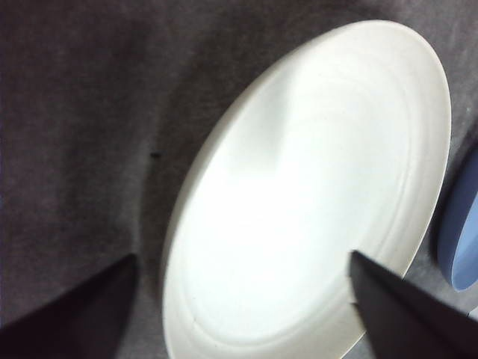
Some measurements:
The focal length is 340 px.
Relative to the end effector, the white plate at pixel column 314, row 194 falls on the right.
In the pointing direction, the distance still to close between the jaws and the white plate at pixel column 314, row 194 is 0.063 metres.
